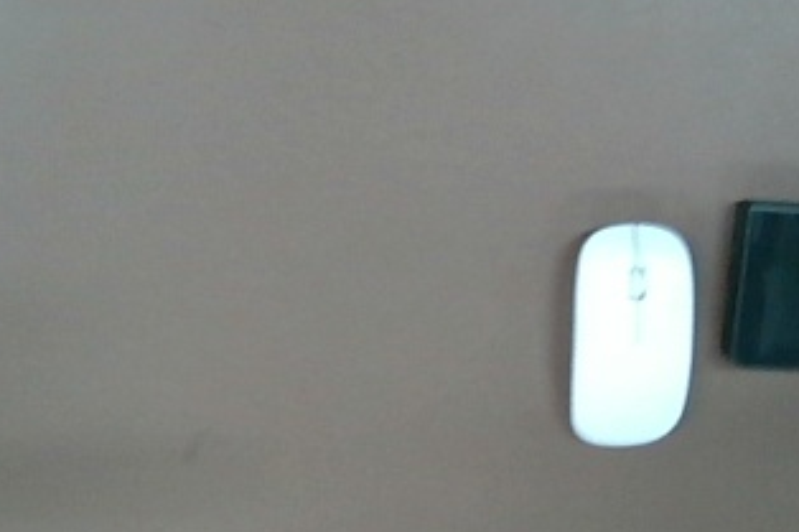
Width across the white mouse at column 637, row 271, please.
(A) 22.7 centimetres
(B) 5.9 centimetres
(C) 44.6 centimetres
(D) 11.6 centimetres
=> (B)
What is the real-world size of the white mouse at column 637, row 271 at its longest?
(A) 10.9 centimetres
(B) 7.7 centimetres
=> (A)
